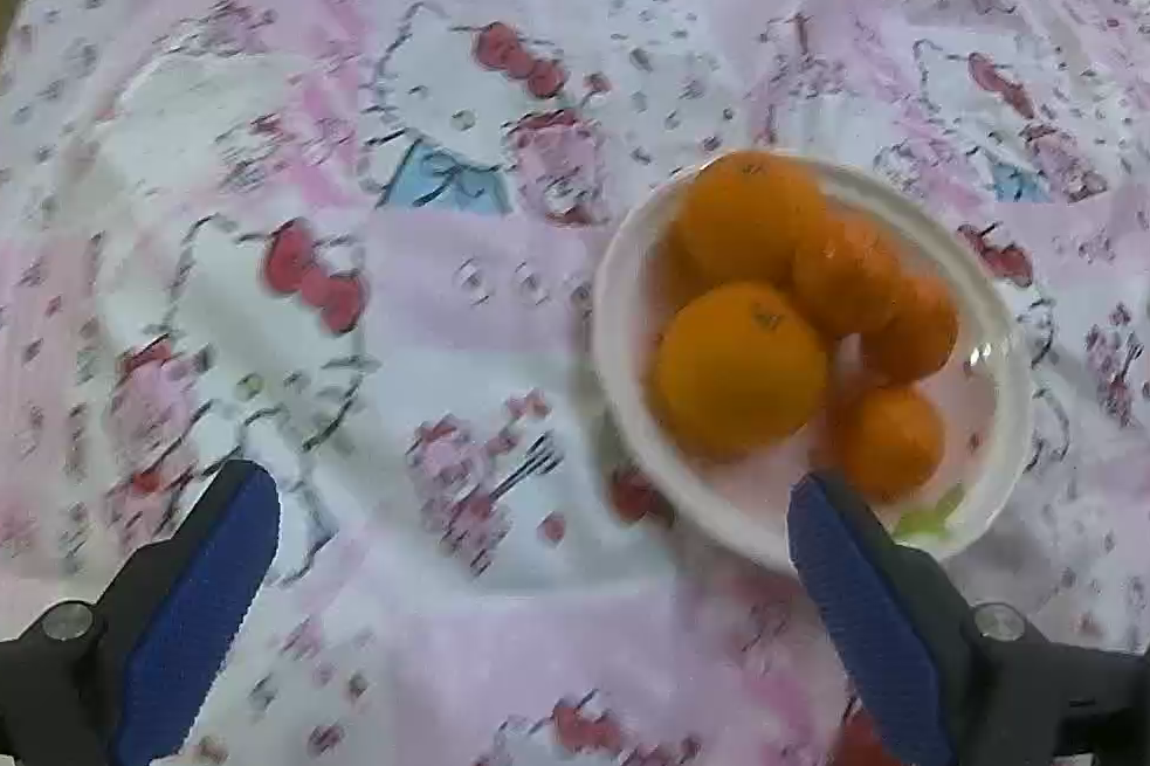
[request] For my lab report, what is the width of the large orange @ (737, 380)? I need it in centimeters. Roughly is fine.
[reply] 6 centimeters
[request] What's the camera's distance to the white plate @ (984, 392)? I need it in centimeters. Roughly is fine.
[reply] 27 centimeters
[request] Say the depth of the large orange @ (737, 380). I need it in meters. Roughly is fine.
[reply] 0.23 meters
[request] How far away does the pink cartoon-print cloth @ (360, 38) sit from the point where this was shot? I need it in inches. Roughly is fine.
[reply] 13 inches
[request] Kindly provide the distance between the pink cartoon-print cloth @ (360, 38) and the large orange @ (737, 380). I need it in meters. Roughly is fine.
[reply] 0.24 meters
